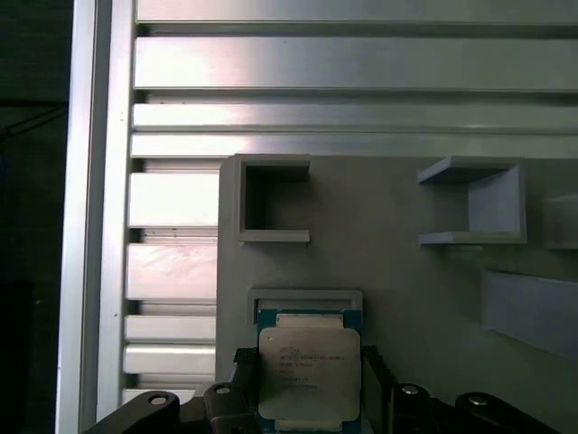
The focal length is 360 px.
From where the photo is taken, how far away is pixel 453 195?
0.632ft

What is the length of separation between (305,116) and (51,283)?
1119mm

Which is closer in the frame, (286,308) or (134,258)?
(286,308)

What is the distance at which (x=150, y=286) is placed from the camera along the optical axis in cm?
19.9

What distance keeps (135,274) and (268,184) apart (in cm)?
9.0

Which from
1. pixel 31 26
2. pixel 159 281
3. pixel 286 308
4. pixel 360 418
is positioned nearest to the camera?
pixel 360 418

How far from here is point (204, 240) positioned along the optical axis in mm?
201

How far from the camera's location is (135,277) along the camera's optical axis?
0.652 ft

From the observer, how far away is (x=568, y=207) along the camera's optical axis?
179 millimetres

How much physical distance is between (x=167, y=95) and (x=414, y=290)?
17.6cm

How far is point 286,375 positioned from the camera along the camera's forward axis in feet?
0.486

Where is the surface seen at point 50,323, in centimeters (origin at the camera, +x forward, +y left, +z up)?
(103.1, 68.9, -29.8)

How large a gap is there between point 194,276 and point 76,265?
0.218ft

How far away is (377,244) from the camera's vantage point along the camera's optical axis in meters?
0.191

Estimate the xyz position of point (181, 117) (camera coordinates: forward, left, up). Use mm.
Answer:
(205, 61, 59)

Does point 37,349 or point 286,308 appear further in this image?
point 37,349

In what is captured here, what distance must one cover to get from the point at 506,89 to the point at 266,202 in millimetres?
151

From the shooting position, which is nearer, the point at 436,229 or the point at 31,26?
the point at 436,229

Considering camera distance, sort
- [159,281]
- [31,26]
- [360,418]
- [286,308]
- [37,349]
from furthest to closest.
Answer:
1. [31,26]
2. [37,349]
3. [159,281]
4. [286,308]
5. [360,418]

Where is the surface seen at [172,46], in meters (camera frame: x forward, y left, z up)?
(0.206, 0.067, 0.101)

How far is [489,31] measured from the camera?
8.13 inches

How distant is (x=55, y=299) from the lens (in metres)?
1.036

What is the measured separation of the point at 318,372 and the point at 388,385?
0.036 meters
